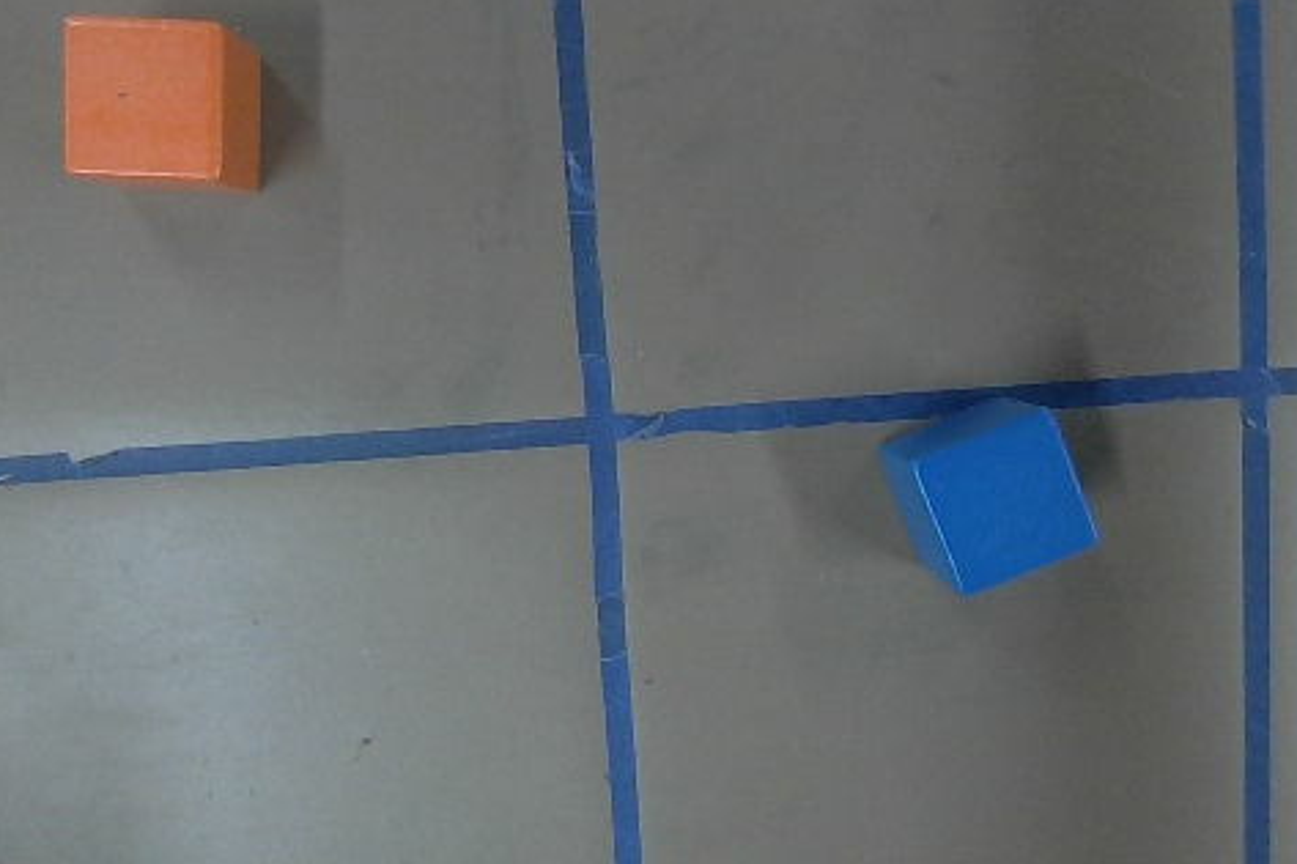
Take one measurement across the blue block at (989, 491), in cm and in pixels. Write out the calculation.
Physical size ~ 5.8 cm
Edges: (958, 415), (1023, 575)
Size in the image = sqrt((1023 - 958)**2 + (575 - 415)**2) = 173 px
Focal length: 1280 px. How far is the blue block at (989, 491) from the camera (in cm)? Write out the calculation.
Depth = focal length * physical size / size in the image = 1280 * 5.8 / 173 = 42.9 cm
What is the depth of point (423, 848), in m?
0.47
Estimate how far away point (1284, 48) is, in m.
0.45
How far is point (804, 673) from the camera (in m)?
0.47
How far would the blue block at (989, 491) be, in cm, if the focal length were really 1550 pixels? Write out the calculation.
Depth = focal length * physical size / size in the image = 1550 * 5.8 / 173 = 52.0 cm
